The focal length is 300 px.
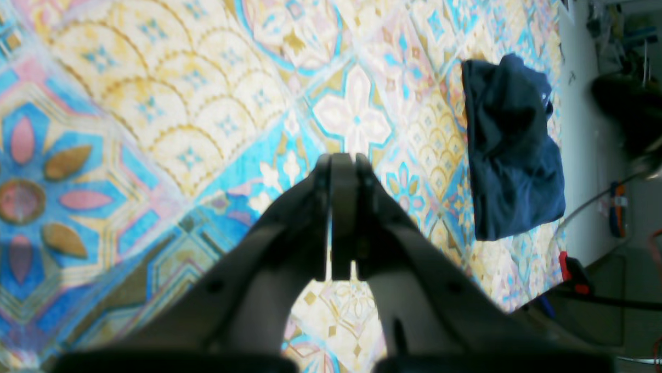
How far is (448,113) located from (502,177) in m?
0.122

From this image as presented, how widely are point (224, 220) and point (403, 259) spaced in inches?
4.89

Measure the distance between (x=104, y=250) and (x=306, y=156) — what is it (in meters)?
0.122

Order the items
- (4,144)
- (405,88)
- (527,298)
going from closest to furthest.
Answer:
(4,144) < (405,88) < (527,298)

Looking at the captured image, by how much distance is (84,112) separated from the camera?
0.134 meters

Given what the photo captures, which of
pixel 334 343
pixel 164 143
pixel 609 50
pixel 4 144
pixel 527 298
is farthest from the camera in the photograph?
pixel 609 50

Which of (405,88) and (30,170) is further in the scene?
(405,88)

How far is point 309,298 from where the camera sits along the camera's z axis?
20.1 cm

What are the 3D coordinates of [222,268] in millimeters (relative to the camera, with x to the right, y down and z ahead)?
(-25, 19, 69)

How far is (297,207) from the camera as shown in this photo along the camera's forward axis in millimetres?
91

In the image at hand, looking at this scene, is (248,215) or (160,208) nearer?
(160,208)

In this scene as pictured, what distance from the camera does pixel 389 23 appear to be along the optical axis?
27.4 centimetres

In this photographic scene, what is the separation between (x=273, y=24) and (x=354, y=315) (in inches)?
8.41

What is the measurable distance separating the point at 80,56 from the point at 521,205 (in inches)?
18.14

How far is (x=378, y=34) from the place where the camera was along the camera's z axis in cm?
26.4

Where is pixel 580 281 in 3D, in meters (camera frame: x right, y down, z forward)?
(0.541, 0.206, 0.616)

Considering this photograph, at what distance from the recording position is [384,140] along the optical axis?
0.262 m

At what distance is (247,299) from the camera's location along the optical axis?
0.063 meters

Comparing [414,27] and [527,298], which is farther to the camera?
[527,298]

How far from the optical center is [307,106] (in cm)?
21.1

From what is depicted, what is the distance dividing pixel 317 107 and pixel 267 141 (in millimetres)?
50

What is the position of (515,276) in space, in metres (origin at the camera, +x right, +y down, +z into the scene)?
(0.279, 0.136, 0.434)

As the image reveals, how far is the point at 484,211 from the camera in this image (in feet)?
1.191
